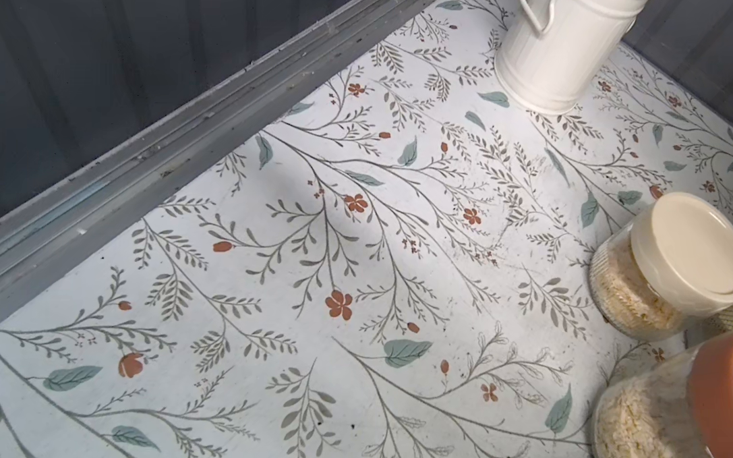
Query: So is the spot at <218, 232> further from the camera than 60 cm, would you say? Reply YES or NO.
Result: NO
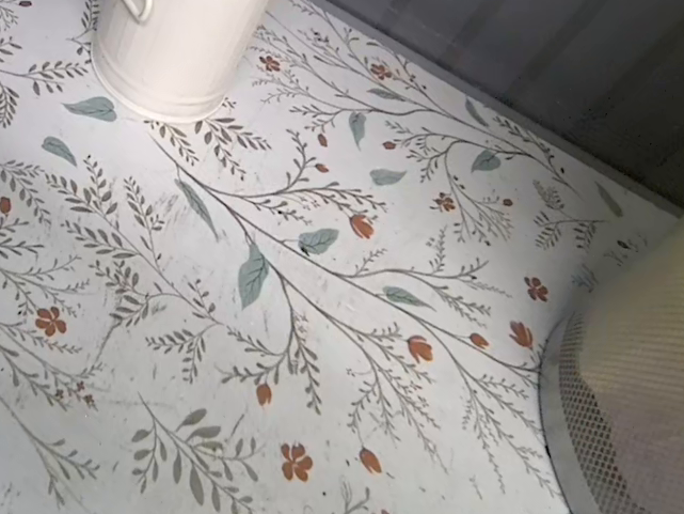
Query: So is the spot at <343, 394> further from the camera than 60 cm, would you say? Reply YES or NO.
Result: NO
